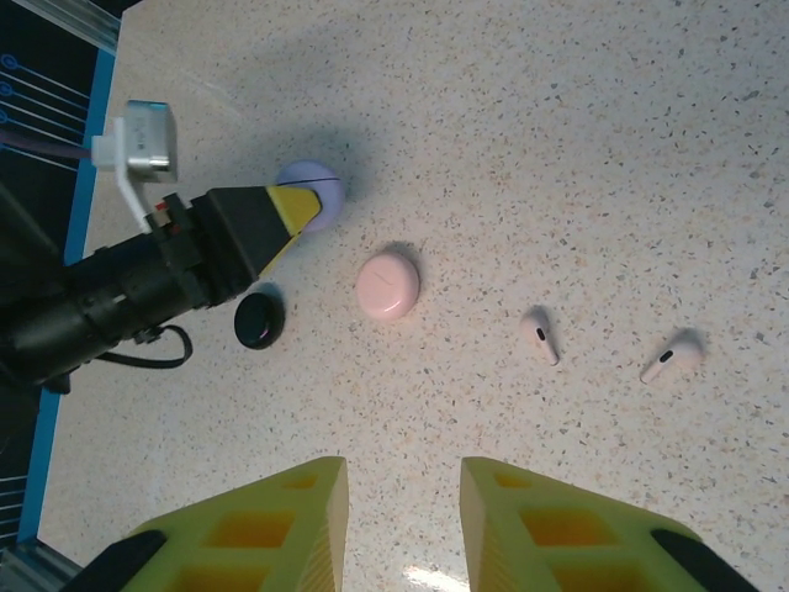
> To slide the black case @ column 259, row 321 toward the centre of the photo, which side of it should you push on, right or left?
left
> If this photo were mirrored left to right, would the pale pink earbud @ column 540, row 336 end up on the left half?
yes
